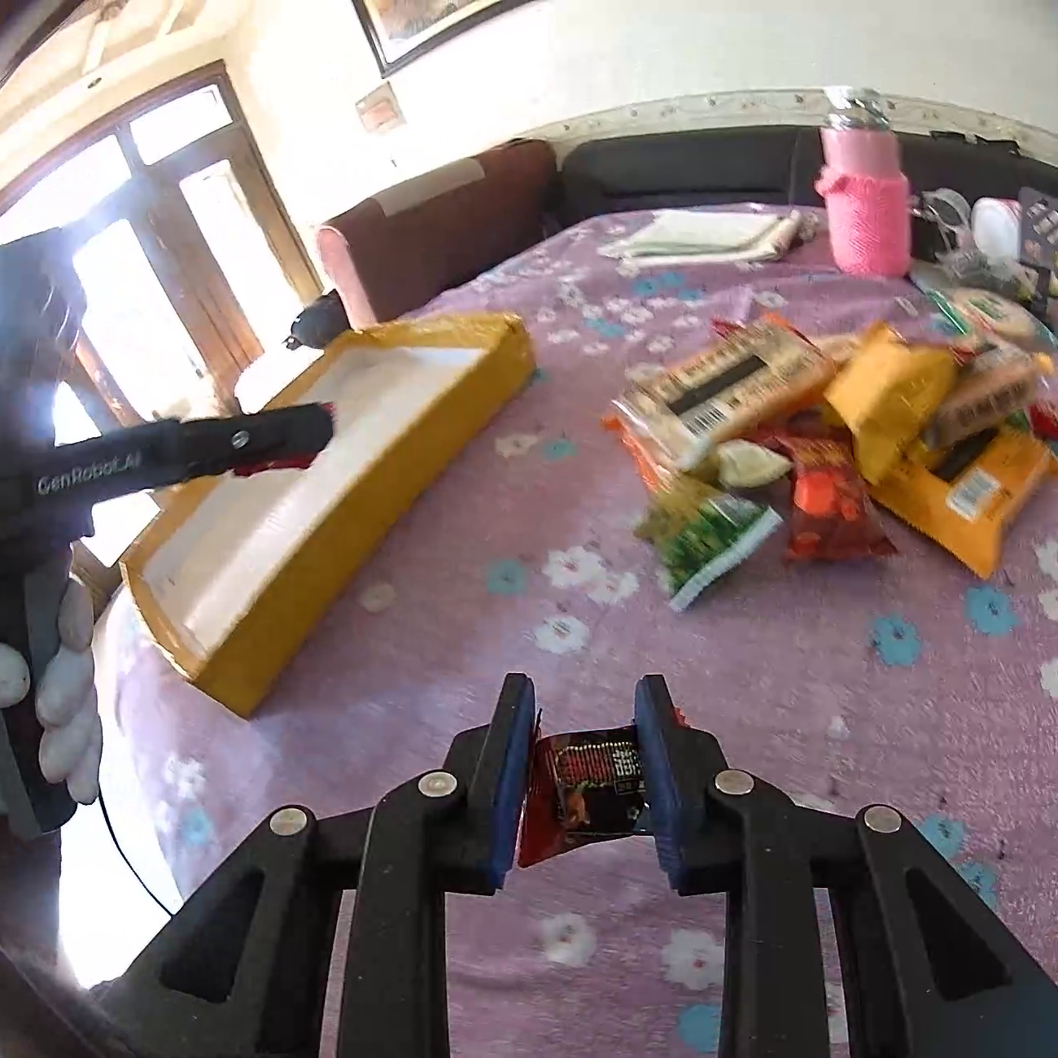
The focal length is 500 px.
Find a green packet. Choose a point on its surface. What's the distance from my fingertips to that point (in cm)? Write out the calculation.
Where the fingertips would meet: at (584, 697), depth ≈ 12.9 cm
Green packet: at (705, 531), depth ≈ 18.1 cm
Ahead = object depth - fingertip depth = 18.1 - 12.9 = 5.2 cm
Right of the fingertips ≈ 4.5 cm
Down from the fingertips ≈ -4.7 cm
Straight-line distance = √(ahead² + right² + down²) = √(5.2² + 4.5² + (-4.7)²) = 8.3 cm
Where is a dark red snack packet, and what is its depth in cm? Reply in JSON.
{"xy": [588, 776], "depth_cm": 9.7}
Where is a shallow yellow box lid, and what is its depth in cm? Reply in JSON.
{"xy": [234, 570], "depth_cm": 28.8}
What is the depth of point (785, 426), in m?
0.219
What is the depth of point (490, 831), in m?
0.068
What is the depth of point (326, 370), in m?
0.419
